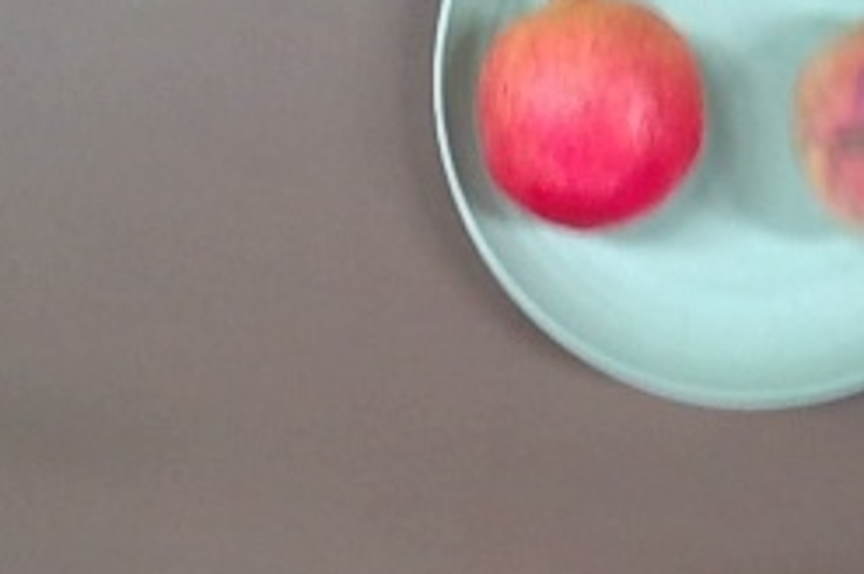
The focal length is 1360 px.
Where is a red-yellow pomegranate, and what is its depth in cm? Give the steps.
Pixel: (592, 89)
Edges: (525, 204), (657, 10)
Size in pixels = sqrt((657 - 525)**2 + (204 - 10)**2) = 235 px
Actual size ~ 7.5 cm
Distance from the camera = focal length * actual size / size in pixels = 1360 * 7.5 / 235 = 43.4 cm
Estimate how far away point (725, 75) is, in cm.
49.1
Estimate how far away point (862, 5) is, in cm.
48.6
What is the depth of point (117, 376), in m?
0.514
